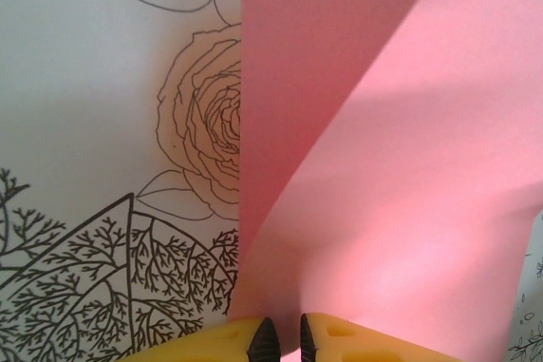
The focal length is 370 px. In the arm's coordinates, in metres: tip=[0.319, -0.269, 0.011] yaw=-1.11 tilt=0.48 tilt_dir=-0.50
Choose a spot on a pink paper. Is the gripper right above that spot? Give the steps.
Pink paper: pixel (397, 230)
Spot straight below the gripper: (281, 328)
Error right in the image ≈ 0.033 m
Error up in the image ≈ 0.022 m
Image right, in the arm's axes = (cos(yaw), sin(yaw)) = (cos(-1.11), sin(-1.11)) = (0.445, -0.896)
Image up, in the arm's axes = (-sin(yaw), cos(yaw)) = (0.896, 0.445)
Move = error right × image right + error up × image up = 0.033 × (0.445, -0.896) + 0.022 × (0.896, 0.445) = (0.034, -0.020) m
Target = tip + move = (0.319, -0.269) + (0.034, -0.020) = (0.353, -0.289) m
Length of the move = √(0.034² + (-0.020)²) = 0.039 m
Lined up (within 0.02 m)? 0.039 ≥ 0.02, so no
